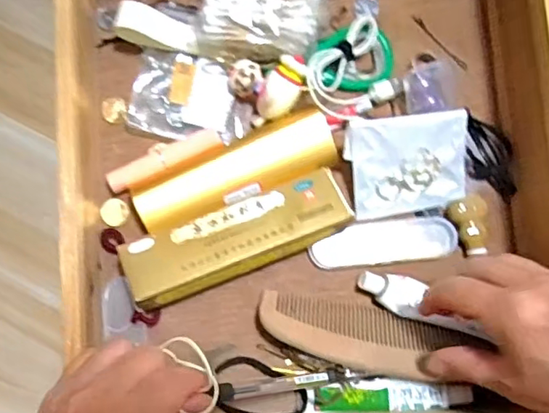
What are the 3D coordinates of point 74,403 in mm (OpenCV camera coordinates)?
(-94, 92, 243)

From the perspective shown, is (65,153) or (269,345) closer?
(65,153)

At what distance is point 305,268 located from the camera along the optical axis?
0.40 meters

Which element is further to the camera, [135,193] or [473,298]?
[135,193]

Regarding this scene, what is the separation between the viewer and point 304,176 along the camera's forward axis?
0.39 metres

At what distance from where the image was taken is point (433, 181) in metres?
0.40

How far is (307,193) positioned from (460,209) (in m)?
0.11

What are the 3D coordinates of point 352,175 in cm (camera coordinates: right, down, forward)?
(5.3, -2.1, 39.6)

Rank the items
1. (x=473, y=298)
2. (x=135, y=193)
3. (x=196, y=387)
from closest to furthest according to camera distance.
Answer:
(x=196, y=387) → (x=473, y=298) → (x=135, y=193)

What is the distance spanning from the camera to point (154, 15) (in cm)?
39.8

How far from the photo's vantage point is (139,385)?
25.3 cm

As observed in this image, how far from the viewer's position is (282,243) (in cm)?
36.6

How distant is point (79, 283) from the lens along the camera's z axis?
0.32m

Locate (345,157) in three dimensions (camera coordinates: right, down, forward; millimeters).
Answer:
(47, -33, 392)

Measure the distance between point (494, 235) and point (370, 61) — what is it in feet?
0.50

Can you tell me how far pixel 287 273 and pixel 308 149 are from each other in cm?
8.7

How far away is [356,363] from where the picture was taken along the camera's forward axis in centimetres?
35.7

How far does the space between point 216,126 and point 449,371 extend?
0.736 feet

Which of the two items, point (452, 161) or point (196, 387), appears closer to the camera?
point (196, 387)

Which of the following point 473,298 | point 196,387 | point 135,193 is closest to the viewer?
point 196,387

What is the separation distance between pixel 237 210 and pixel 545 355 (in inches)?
7.62

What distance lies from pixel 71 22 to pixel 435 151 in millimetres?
254

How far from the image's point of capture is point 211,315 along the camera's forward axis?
0.39 meters
